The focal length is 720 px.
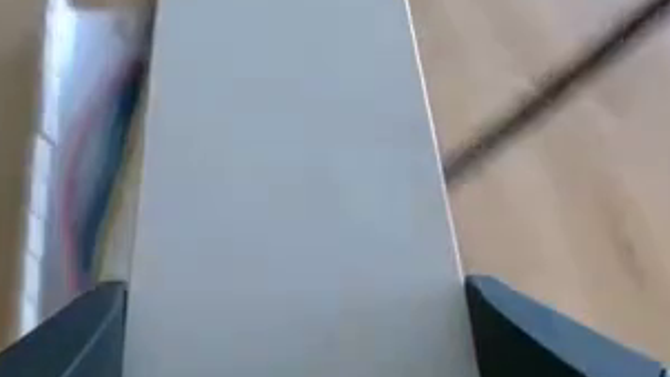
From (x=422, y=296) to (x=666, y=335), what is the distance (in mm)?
210

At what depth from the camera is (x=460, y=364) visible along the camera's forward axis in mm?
95

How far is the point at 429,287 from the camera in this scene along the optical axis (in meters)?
0.101

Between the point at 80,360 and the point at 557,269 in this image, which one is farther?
the point at 557,269

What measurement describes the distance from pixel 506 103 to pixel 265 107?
23.1 centimetres

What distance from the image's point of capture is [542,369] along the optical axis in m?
0.084

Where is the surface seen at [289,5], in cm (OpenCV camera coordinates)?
(-0.9, -3.3, 13.0)

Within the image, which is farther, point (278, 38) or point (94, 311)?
point (278, 38)

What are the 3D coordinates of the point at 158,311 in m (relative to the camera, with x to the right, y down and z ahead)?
(-0.024, 0.016, 0.094)

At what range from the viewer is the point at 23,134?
0.880 ft

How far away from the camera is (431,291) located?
101mm

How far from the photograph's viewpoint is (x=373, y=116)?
117 mm

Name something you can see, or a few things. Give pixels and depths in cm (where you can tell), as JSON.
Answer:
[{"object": "cables", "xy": [114, 151]}, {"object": "flat white strip", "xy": [289, 194], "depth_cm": 10.7}]

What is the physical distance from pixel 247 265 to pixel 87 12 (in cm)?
25.1

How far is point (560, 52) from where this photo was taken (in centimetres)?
35.7

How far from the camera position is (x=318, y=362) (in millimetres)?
92

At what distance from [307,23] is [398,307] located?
0.182 feet

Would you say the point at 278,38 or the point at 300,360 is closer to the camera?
the point at 300,360
